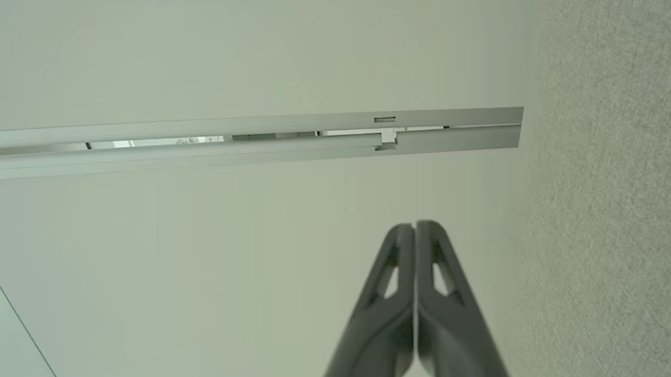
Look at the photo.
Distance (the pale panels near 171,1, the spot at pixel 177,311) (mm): 604
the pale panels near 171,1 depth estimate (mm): 695
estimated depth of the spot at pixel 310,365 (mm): 1058
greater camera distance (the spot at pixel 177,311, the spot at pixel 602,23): spot at pixel 177,311
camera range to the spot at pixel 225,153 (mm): 803
